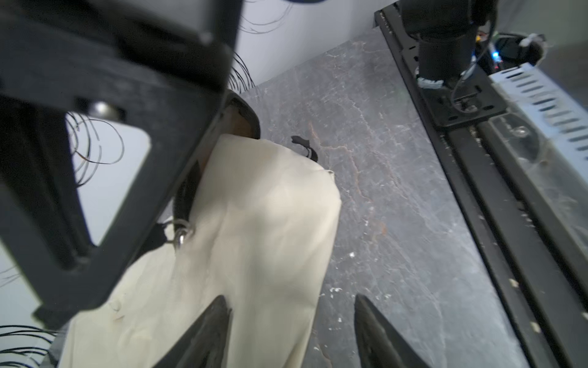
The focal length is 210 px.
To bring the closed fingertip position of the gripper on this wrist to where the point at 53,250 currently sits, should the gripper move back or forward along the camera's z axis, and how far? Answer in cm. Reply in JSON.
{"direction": "back", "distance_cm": 3.3}

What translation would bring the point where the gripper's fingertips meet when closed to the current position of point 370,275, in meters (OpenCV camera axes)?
(0.083, 0.039, 0.124)

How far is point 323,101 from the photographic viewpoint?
0.415m

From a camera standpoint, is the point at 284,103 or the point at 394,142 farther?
the point at 284,103

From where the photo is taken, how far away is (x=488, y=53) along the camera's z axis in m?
0.292

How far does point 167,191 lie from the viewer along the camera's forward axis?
0.063 m

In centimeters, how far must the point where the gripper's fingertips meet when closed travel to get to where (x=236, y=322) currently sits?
5.1

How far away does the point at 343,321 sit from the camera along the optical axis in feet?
0.682

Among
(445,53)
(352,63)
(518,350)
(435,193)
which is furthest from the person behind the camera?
(352,63)

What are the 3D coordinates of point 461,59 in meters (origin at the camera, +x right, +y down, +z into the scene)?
(0.211, -0.147, 0.256)

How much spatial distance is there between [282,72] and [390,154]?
0.413m

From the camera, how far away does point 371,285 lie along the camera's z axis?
0.701 ft

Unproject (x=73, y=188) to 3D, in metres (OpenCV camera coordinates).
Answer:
(-0.080, 0.001, 0.075)

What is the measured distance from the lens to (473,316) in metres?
0.170

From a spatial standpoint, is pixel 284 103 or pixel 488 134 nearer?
pixel 488 134

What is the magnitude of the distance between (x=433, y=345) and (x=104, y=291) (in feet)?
0.747

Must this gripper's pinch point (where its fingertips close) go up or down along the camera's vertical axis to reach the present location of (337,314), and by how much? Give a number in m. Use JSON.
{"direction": "down", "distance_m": 0.074}

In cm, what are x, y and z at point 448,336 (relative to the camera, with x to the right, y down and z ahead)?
(13.0, 11.7, 17.0)

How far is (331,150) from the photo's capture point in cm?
33.9

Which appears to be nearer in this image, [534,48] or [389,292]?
[389,292]

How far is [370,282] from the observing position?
0.215 meters

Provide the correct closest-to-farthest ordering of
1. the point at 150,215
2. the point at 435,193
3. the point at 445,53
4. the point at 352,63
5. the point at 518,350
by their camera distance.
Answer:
the point at 150,215, the point at 518,350, the point at 435,193, the point at 445,53, the point at 352,63

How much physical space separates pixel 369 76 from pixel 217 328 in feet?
1.433

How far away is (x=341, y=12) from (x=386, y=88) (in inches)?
11.28

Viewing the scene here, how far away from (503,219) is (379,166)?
0.130 m

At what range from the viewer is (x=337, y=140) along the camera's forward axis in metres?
0.343

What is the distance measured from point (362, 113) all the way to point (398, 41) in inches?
7.23
